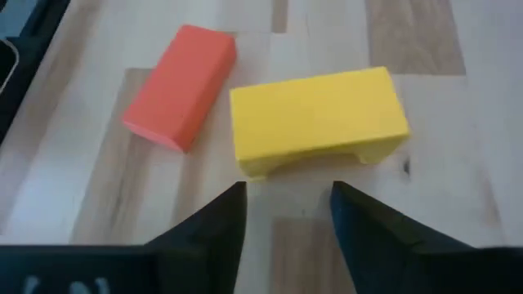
1. Seen from the wrist camera, is moving the yellow arch block seen at x=318, y=119 toward the red bar block seen at x=181, y=85 a move to the right or to the left?
left
2. Would a 0.06 m advance along the gripper axis move the fingertips beyond the level of the red bar block seen at x=181, y=85?
yep
